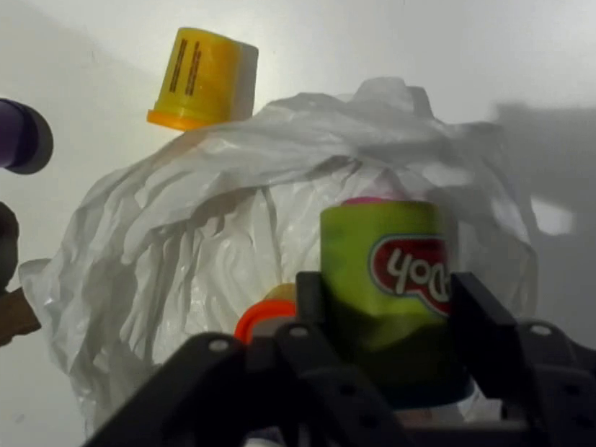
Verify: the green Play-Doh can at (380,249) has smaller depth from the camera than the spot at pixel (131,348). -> Yes.
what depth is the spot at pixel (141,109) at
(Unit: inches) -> Approximately 13.3 in.
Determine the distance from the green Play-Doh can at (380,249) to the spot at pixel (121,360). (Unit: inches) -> Approximately 9.9 in.
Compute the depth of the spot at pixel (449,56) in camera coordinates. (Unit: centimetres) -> It's about 30.8 cm away.
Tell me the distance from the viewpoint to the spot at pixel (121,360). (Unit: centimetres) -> It's about 34.6 cm away.
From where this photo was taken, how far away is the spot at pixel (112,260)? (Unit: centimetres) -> About 30.6 cm from the camera.
